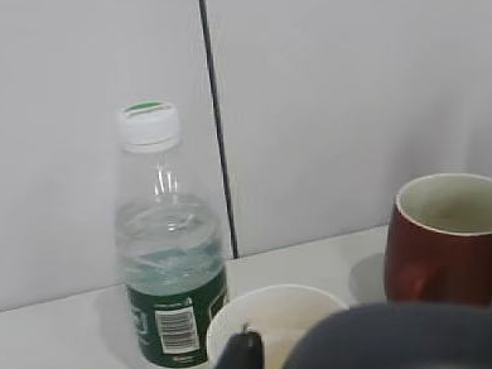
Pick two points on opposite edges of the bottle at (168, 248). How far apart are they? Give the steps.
Real size ≈ 5.6 cm
Edges: (118, 254), (221, 242)
Size in pixels = √((221 − 118)² + (254 − 242)²) = 104 px
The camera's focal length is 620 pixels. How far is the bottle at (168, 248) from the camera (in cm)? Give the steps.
Depth = focal length × real size / size in pixels = 620 × 5.6 / 104 = 33.4 cm
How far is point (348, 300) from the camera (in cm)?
43.3
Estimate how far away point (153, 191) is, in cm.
32.5
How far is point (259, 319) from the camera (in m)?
0.321
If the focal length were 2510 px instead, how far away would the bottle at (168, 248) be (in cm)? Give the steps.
Depth = focal length × real size / size in pixels = 2510 × 5.6 / 104 = 135.2 cm
